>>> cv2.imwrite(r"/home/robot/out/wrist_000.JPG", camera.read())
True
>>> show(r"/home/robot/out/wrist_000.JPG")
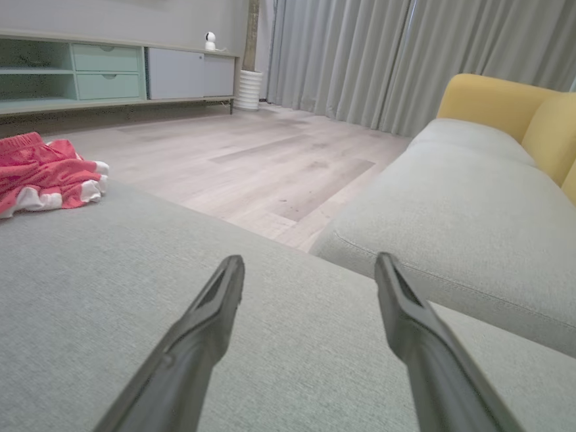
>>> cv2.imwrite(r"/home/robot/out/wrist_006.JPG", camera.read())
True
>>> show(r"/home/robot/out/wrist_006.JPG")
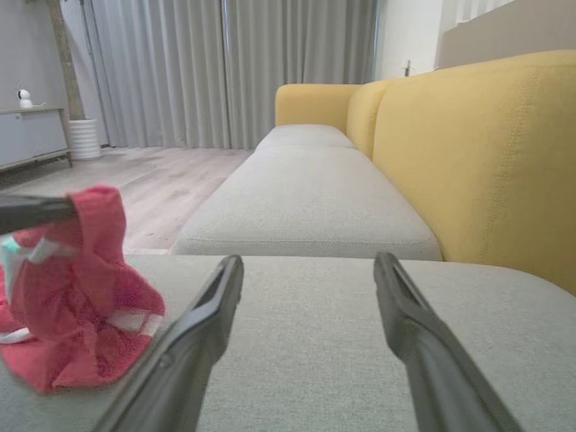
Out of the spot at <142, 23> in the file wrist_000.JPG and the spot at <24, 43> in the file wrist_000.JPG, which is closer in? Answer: spot at <24, 43> in the file wrist_000.JPG
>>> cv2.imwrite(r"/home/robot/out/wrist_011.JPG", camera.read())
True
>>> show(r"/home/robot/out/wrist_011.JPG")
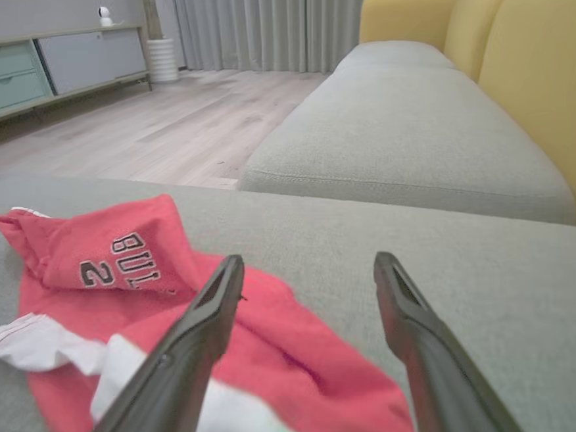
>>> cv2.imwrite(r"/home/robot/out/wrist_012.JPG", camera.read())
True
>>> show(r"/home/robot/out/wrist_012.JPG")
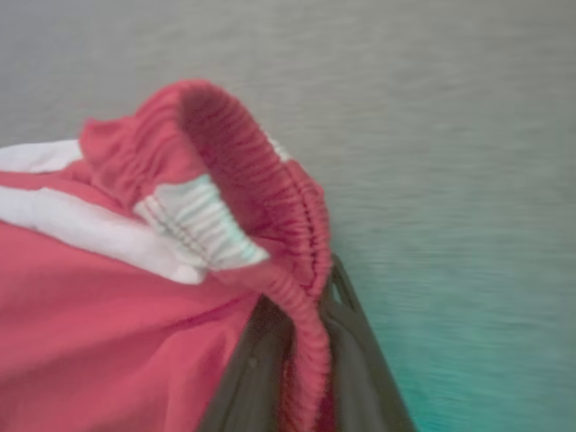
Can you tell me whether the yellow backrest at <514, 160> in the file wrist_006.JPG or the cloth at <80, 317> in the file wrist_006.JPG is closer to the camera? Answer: cloth
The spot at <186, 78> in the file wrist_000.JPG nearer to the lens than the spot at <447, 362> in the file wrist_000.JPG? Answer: no
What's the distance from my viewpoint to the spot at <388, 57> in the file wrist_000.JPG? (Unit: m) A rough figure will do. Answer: 3.3
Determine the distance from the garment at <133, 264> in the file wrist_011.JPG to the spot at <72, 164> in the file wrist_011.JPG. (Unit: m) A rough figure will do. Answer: 1.6
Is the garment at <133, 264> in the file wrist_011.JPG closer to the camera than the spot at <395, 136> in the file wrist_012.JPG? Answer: no
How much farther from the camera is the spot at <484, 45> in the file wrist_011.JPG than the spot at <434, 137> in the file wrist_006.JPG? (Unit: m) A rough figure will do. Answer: 0.5
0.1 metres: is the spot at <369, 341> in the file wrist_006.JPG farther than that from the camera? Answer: yes
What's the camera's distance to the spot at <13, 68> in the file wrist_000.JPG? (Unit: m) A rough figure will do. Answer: 1.6
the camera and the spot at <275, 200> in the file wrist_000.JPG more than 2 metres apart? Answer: no
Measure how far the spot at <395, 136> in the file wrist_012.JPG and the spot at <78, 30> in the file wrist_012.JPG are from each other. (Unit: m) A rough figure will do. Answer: 0.2
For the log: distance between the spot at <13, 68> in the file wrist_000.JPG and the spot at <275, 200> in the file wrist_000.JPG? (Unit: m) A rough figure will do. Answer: 1.4
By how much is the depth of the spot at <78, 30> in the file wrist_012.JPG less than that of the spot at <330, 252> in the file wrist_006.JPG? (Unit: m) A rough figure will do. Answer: 0.4
